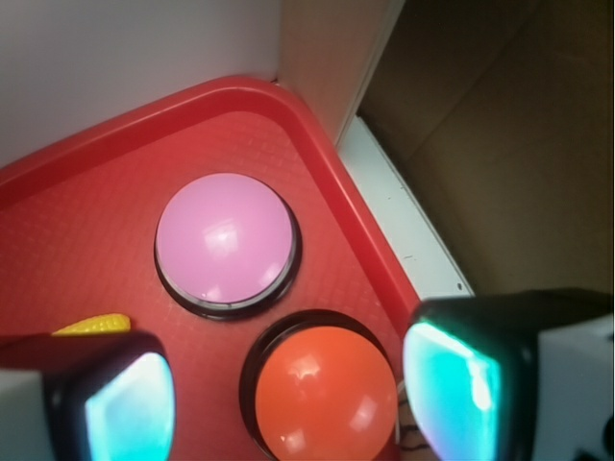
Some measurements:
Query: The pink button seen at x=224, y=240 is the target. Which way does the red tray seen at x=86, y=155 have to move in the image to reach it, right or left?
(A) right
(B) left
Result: (A)
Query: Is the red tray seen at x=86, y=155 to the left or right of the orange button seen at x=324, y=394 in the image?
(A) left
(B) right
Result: (A)
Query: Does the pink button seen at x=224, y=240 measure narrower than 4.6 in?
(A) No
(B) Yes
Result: (B)
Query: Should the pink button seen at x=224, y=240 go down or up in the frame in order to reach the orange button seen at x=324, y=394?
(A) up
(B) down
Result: (B)
